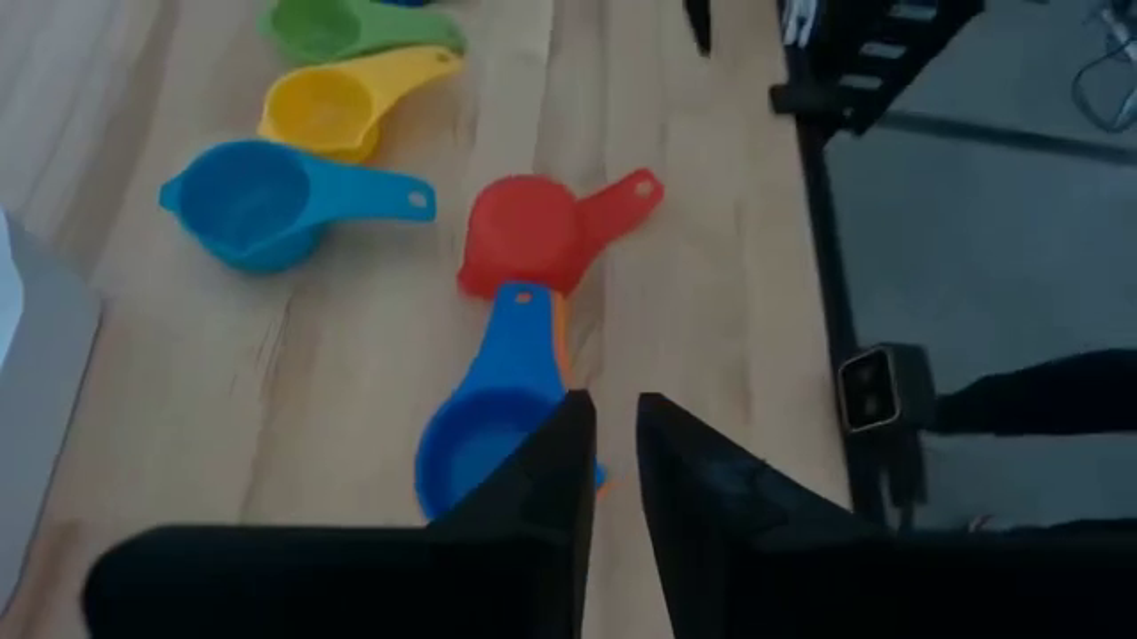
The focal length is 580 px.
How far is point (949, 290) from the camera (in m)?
1.466
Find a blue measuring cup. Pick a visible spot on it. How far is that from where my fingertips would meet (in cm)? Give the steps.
Where the fingertips would meet: pixel (626, 426), depth ~ 11.0 cm
Blue measuring cup: pixel (258, 196), depth ~ 33.5 cm
Ahead = object depth - fingertip depth = 33.5 - 11.0 = 22.5 cm
Right of the fingertips ~ -19.4 cm
Down from the fingertips ~ -9.5 cm
Straight-line distance = sqrt(ahead**2 + right**2 + down**2) = sqrt(22.5**2 + (-19.4)**2 + (-9.5)**2) = 31.2 cm
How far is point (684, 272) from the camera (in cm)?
37.2
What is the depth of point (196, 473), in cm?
27.9
